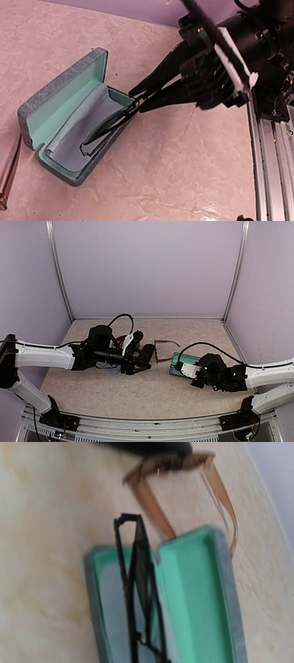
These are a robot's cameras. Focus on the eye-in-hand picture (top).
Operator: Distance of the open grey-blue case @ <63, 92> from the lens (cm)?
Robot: Close to 31.1 cm.
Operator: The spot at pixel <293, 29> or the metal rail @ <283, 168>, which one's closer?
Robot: The spot at pixel <293, 29> is closest.
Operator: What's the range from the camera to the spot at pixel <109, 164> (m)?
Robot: The depth is 0.333 m.
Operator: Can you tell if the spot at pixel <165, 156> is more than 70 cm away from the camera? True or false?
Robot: false
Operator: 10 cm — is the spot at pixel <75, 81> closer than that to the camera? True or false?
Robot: false
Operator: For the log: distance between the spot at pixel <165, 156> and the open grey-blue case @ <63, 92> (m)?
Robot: I'd say 0.158 m.
